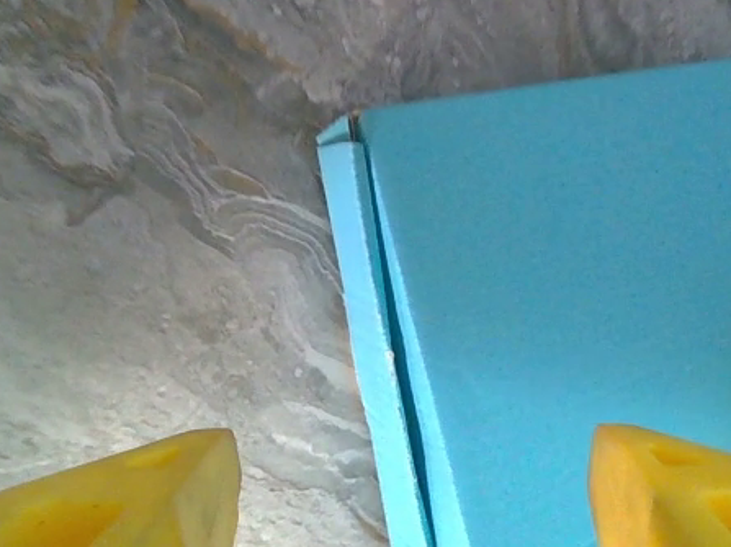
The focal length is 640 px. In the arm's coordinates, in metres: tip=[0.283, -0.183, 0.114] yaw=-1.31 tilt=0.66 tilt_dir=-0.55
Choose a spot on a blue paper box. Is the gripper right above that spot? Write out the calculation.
Blue paper box: at (581, 253)
Where the gripper would land: (240, 343)
Gap right in the image ≈ 0.089 m
Gap up in the image ≈ 0.024 m
Image right, in the arm's axes = (cos(yaw), sin(yaw)) = (cos(-1.31), sin(-1.31)) = (0.258, -0.966)
Image up, in the arm's axes = (-sin(yaw), cos(yaw)) = (0.966, 0.258)
Move = gap right × image right + gap up × image up = 0.089 × (0.258, -0.966) + 0.024 × (0.966, 0.258) = (0.046, -0.080) m
Goal = tip + move = (0.283, -0.183) + (0.046, -0.080) = (0.329, -0.263) m
Distance to move = √(0.046² + (-0.080)²) = 0.092 m
Lined up (within 0.02 m)? 0.092 ≥ 0.02, so no
